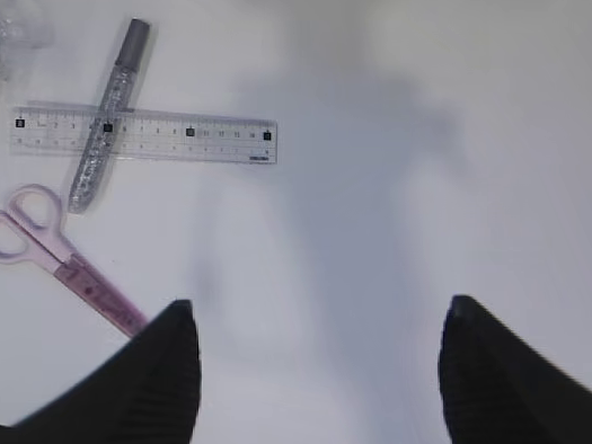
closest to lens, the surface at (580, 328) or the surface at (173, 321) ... the surface at (173, 321)
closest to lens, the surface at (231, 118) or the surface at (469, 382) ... the surface at (469, 382)
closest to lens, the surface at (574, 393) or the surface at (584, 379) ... the surface at (574, 393)
